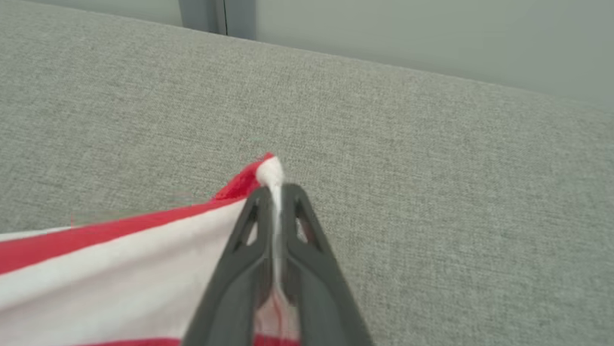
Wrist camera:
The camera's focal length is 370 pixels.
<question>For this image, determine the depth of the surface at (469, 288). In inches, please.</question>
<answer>6.1 inches</answer>
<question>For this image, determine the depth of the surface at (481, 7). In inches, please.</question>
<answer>17.6 inches</answer>
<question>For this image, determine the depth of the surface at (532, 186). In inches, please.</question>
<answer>7.4 inches</answer>
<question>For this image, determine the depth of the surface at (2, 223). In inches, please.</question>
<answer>5.2 inches</answer>
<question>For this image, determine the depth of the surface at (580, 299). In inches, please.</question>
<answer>6.4 inches</answer>
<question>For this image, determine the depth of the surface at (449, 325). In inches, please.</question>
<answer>5.8 inches</answer>
